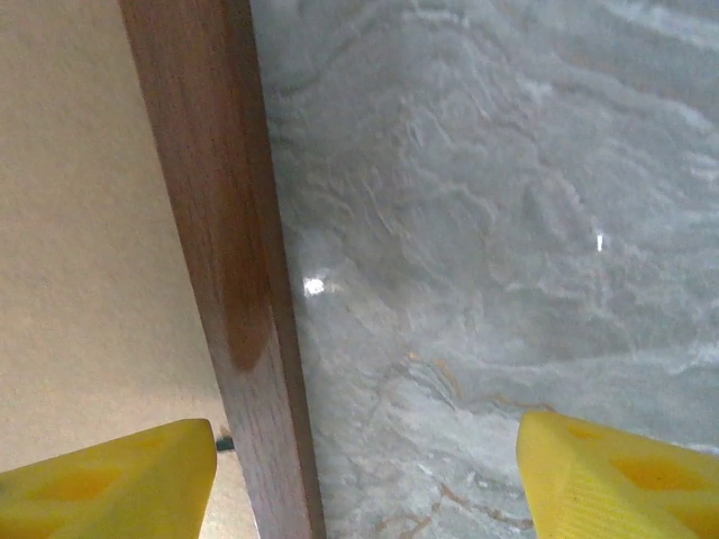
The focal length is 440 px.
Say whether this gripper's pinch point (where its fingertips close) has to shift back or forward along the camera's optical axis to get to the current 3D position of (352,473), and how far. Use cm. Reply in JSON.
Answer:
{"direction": "forward", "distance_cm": 3.3}

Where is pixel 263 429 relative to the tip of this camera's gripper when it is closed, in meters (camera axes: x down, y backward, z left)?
(0.002, -0.008, 0.024)

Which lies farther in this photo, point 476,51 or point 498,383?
point 498,383

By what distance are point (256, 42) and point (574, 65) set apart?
0.06 m

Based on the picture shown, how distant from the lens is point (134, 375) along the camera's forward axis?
0.11 metres

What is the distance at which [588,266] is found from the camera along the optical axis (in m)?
0.10

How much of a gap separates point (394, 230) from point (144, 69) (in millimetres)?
53

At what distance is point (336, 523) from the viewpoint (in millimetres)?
138

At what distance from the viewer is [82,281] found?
9.9 cm

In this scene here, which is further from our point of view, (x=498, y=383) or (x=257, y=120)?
(x=498, y=383)

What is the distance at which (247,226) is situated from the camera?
3.08 inches

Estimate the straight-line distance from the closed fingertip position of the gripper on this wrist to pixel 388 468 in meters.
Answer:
0.04

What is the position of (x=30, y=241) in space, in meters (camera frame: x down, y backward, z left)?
(-0.006, -0.095, 0.072)

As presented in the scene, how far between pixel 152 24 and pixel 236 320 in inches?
2.07

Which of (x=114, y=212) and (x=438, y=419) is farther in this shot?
(x=438, y=419)

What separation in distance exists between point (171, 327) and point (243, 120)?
0.185 ft

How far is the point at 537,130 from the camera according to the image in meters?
0.08

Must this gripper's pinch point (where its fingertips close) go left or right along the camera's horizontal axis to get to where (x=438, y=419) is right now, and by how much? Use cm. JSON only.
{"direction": "right", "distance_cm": 2.0}

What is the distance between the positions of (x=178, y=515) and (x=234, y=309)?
0.125 feet

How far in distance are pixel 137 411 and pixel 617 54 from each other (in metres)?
0.14

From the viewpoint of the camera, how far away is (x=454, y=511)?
0.13 metres

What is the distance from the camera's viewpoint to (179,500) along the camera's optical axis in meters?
0.08

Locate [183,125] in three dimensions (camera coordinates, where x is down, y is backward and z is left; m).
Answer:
(-0.024, -0.071, 0.029)

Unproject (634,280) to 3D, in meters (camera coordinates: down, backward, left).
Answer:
(0.002, -0.096, -0.060)

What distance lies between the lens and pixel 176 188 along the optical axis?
0.248 feet
